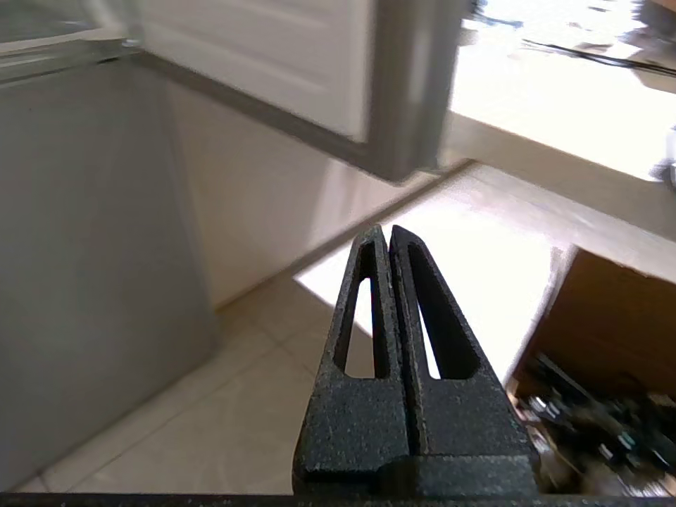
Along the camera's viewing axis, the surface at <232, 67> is 520 millimetres out.
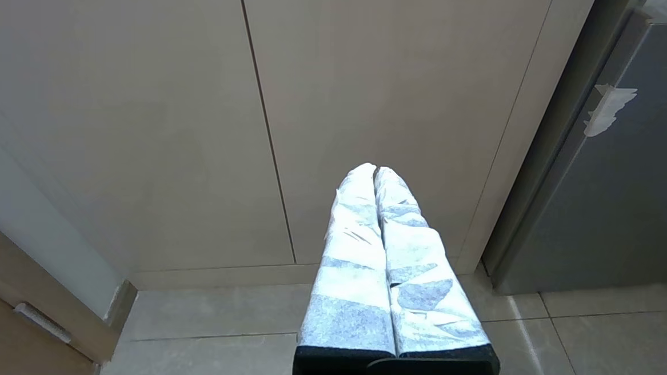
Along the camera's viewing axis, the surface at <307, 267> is 1121 millimetres out.
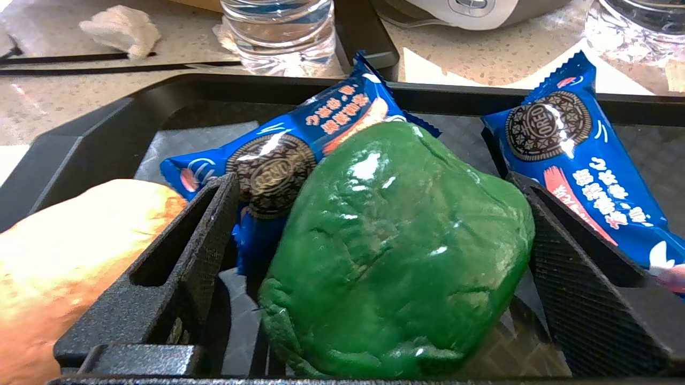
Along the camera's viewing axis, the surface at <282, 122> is 150 millimetres out.
